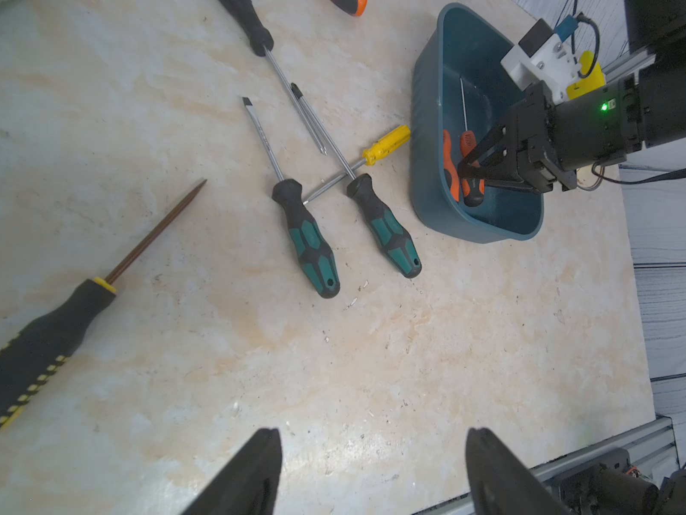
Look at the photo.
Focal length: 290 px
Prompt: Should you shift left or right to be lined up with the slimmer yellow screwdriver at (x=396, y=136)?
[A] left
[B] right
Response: B

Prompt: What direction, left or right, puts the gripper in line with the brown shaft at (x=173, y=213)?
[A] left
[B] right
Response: A

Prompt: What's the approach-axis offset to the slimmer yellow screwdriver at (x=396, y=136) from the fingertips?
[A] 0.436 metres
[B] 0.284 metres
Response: B

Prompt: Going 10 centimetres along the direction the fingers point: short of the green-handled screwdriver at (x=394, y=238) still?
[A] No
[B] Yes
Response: B

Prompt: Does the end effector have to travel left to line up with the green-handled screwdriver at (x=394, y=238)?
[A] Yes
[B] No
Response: B

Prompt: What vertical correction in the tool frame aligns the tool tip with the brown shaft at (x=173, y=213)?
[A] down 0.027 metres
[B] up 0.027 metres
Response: B

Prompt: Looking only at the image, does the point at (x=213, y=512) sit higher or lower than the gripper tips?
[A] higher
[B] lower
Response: B

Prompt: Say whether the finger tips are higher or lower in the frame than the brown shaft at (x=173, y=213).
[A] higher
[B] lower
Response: B

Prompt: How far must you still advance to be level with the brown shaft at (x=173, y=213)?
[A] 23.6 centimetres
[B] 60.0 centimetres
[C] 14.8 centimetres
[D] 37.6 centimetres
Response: C

